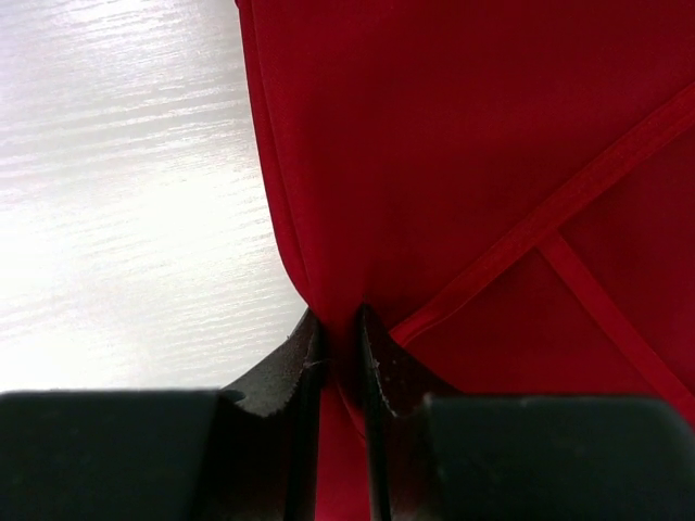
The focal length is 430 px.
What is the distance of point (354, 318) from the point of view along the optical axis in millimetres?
140

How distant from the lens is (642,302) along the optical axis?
0.141 m

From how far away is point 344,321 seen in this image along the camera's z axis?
0.455 ft

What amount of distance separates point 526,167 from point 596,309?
56mm

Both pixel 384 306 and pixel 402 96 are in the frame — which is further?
pixel 384 306

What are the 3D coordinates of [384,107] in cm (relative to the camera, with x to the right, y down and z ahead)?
(1.1, -4.3, 11.9)

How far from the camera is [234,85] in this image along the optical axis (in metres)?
0.123

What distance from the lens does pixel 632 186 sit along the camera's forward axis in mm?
128

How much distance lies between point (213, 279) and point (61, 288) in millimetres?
55

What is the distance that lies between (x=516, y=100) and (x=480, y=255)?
4.7 cm

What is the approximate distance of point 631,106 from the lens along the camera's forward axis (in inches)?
4.77

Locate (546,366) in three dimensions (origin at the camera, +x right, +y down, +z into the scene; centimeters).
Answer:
(7.1, 3.7, 14.9)

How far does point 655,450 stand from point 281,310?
12.7 cm

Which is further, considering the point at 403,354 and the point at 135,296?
the point at 135,296

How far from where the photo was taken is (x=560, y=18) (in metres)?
0.113

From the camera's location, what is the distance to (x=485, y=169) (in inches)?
4.94

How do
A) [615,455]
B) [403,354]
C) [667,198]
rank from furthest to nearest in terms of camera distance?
[667,198]
[403,354]
[615,455]
